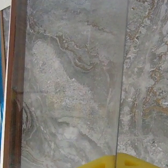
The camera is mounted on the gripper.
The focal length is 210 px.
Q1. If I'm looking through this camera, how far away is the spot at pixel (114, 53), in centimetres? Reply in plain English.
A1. The camera is separated from the spot at pixel (114, 53) by 21.9 centimetres.

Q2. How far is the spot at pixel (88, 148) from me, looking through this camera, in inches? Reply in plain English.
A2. From the lens, the spot at pixel (88, 148) is about 9.0 inches away.

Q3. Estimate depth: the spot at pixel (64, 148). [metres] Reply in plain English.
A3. The estimated depth of the spot at pixel (64, 148) from the camera is 0.256 metres.

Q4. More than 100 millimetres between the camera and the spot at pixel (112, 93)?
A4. Yes

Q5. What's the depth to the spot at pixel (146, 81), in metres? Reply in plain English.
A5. The camera sees the spot at pixel (146, 81) at a depth of 0.191 metres.

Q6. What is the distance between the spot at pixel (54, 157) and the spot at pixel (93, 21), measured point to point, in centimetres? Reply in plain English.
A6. From the spot at pixel (54, 157) to the spot at pixel (93, 21) it is 17.5 centimetres.

